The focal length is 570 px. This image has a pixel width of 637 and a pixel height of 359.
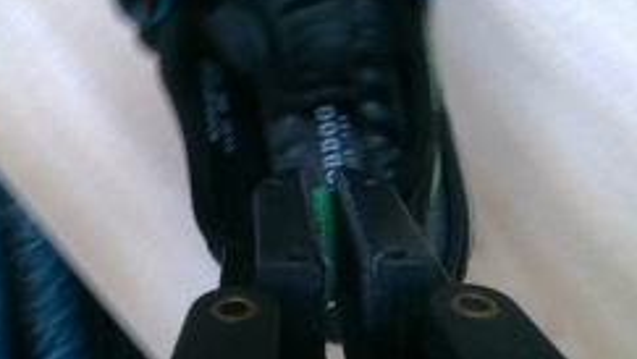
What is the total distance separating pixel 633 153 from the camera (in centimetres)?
20.0

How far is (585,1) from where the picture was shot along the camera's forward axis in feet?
0.65

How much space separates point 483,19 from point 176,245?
0.442ft

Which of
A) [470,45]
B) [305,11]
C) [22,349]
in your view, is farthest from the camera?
[22,349]

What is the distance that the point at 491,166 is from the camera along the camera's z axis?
202mm

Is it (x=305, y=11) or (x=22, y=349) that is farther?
(x=22, y=349)

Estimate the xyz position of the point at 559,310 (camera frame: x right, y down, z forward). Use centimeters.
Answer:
(8.3, 4.5, 20.4)

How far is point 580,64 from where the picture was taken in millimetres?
198

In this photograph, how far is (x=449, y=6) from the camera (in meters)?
0.20

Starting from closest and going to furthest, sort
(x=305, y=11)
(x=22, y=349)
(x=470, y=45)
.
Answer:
(x=305, y=11) < (x=470, y=45) < (x=22, y=349)

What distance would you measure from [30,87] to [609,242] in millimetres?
216

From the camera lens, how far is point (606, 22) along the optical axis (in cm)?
19.7

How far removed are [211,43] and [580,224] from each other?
14.6cm

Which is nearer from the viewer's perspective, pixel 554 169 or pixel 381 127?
pixel 381 127

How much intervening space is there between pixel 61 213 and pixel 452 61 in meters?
0.15

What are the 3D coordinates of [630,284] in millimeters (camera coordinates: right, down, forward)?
(105, 36, 203)

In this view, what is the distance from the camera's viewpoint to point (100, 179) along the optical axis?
0.684 feet

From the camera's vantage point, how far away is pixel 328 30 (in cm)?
11.5

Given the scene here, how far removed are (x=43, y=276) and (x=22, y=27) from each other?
0.318 feet

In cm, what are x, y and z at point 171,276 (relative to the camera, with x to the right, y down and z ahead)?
(-5.5, 3.6, 21.0)

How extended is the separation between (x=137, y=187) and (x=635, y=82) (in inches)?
6.96

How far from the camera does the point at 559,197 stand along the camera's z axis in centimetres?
20.2

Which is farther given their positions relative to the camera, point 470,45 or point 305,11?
point 470,45
